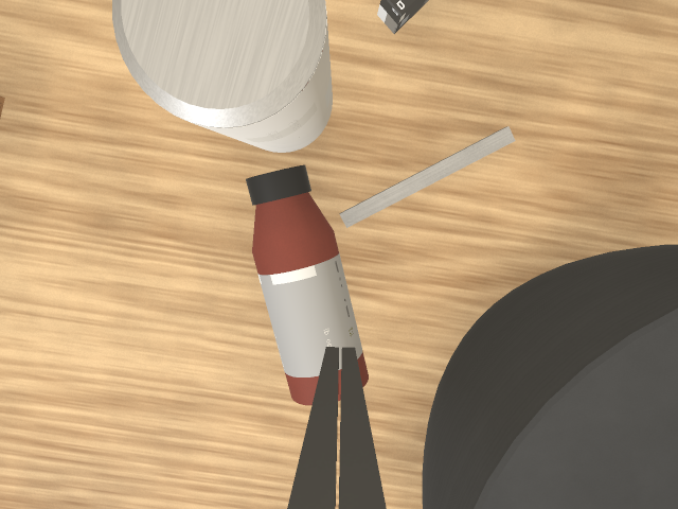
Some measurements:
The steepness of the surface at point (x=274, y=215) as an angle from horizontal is 24°.
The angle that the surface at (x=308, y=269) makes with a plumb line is 73°.
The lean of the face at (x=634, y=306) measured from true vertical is 0°.
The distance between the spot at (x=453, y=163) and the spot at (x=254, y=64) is 153 mm.
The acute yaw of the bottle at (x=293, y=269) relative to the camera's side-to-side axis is 77°.
